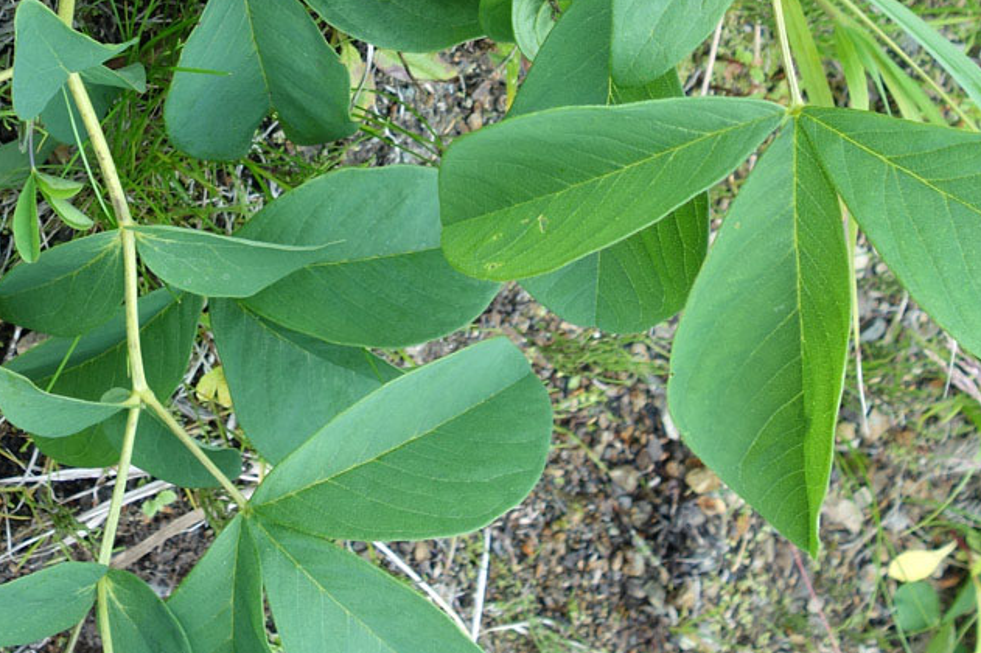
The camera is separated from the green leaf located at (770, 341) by 11 inches.
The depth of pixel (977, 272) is 11 inches.
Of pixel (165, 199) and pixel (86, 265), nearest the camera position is pixel (86, 265).
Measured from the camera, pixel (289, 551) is 12 inches away.
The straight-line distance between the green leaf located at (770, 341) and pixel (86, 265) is 5 inches.
